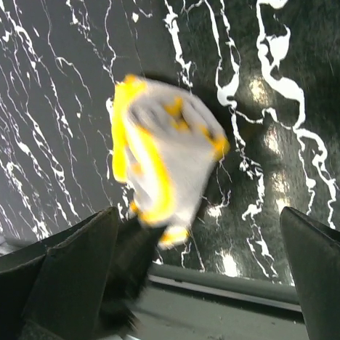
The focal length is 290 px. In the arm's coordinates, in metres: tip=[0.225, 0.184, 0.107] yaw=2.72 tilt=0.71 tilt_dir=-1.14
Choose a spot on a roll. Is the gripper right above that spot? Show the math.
Roll: at (163, 159)
Spot straight below the gripper: (265, 159)
Gap right in the picture ≈ -0.054 m
Gap up in the picture ≈ 0.008 m
Picture right, in the arm's axes = (cos(yaw), sin(yaw)) = (cos(2.72), sin(2.72)) = (-0.912, 0.409)
Picture up, in the arm's axes = (-sin(yaw), cos(yaw)) = (-0.409, -0.912)
Move = gap right · picture right + gap up · picture up = -0.054 · (-0.912, 0.409) + 0.008 · (-0.409, -0.912) = (0.046, -0.029) m
New position = tip + move = (0.225, 0.184) + (0.046, -0.029) = (0.271, 0.155) m
Distance to move = √(0.046² + (-0.029)²) = 0.054 m
Lined up (within 0.02 m)? 0.054 ≥ 0.02, so no
